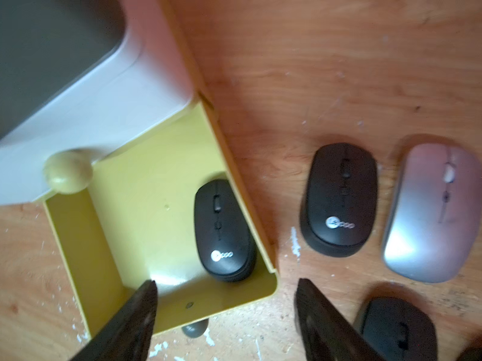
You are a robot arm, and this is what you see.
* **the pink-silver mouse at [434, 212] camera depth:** 16.2 centimeters.
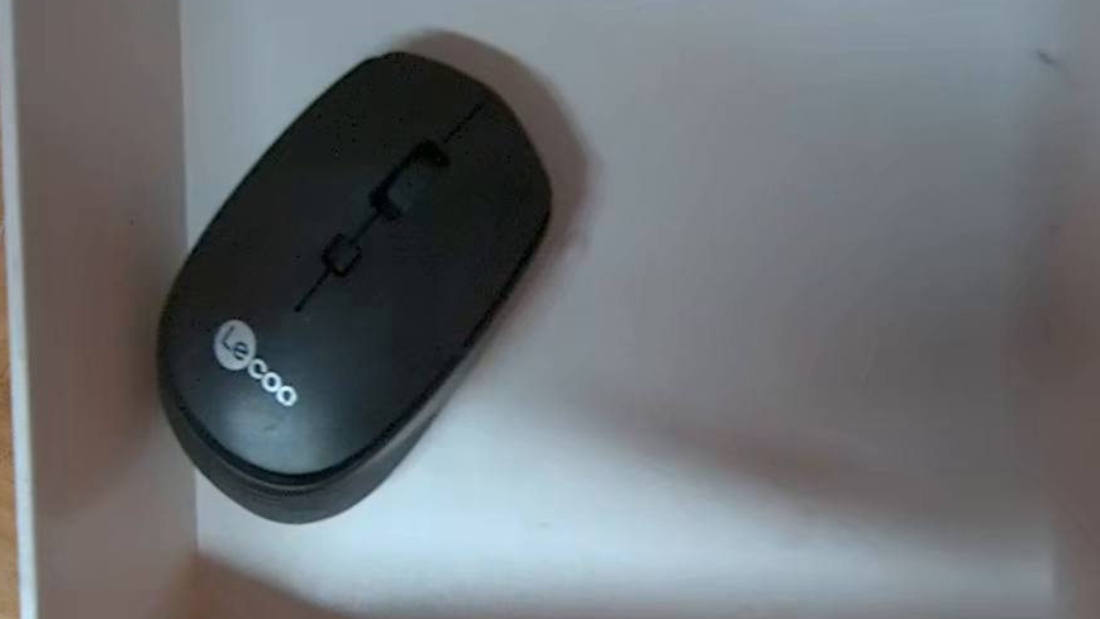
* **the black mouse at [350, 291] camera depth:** 16.5 centimeters.
